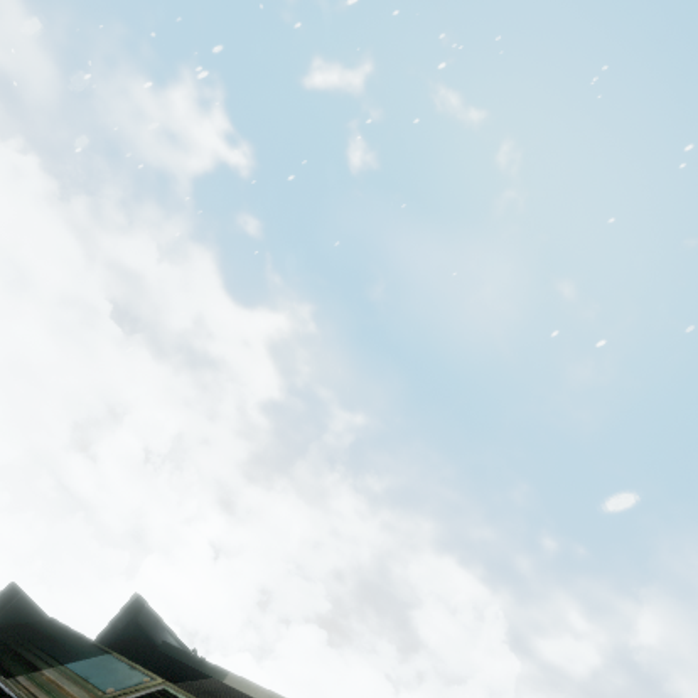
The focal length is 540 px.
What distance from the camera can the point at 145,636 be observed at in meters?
10.2

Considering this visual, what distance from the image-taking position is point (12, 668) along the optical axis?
7.02 meters

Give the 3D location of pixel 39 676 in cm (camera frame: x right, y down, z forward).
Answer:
(-366, 392, 678)

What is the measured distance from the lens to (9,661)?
723 centimetres

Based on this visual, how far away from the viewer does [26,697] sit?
6118mm

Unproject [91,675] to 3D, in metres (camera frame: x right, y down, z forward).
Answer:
(-3.08, 3.95, 6.85)

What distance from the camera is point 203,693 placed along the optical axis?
799cm

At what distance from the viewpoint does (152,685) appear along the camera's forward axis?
259 inches

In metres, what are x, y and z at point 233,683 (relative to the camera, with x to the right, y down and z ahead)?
(-1.77, 5.22, 8.75)

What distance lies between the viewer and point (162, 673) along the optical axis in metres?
8.65

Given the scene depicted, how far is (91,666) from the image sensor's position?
7.11m

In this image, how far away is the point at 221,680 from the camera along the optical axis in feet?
29.2
